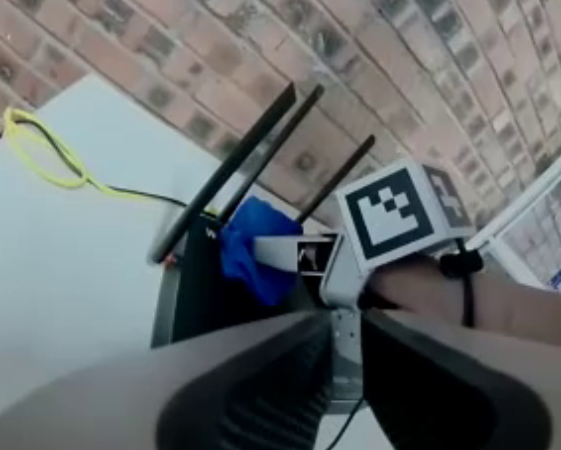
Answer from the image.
| foreground pick, the router located at (185, 294) vs the surface at (554, 252) | The router located at (185, 294) |
| spatial distance the router located at (185, 294) to the surface at (143, 318) | 4.8cm |
| greater camera distance (the surface at (143, 318), the surface at (278, 52)) | The surface at (278, 52) |
| the surface at (538, 30) depth from viewpoint | 39.1cm |
| foreground pick, the surface at (558, 179) vs the surface at (205, 159) | The surface at (205, 159) |
| the surface at (552, 78) distance from viewpoint | 46.9cm |
